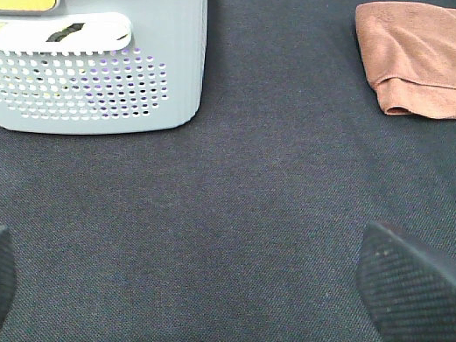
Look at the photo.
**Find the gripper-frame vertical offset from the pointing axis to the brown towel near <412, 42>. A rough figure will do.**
Nudge it 7 millimetres up.

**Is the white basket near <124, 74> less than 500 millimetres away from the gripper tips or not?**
Yes.

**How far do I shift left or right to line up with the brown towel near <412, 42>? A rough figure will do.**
I'd say 243 millimetres right.

